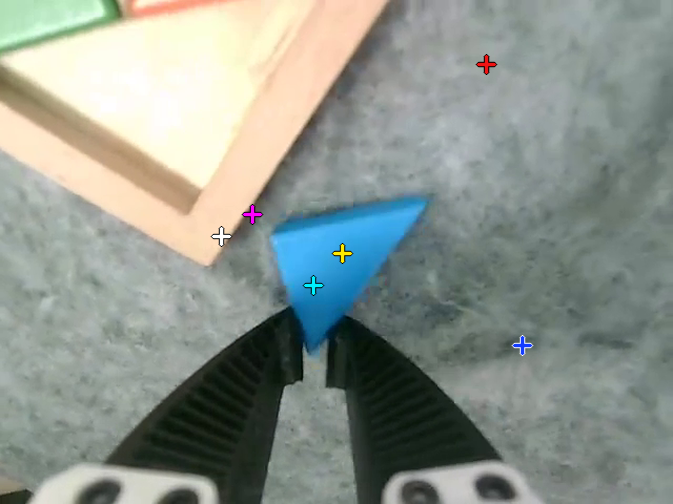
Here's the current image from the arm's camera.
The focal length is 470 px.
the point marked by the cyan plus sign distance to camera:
11 centimetres
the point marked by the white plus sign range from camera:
10 centimetres
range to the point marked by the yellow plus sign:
10 centimetres
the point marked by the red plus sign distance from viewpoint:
9 centimetres
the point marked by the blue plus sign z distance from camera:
12 centimetres
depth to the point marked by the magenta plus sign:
11 centimetres
